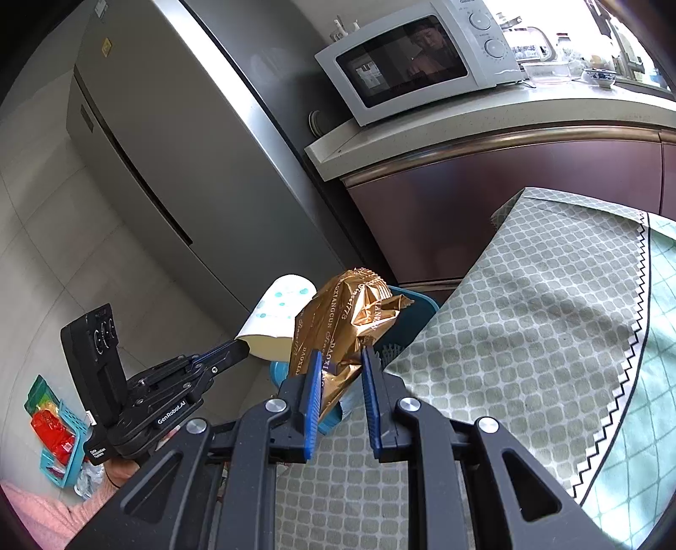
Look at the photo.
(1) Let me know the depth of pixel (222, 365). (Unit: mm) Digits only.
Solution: 198
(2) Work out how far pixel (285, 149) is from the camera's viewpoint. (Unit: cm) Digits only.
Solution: 45.1
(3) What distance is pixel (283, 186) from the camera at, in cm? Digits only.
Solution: 45.5
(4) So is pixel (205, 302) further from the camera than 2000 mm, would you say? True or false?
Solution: False
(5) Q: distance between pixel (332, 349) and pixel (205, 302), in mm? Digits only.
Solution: 1136
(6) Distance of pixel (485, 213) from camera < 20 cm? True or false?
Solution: False
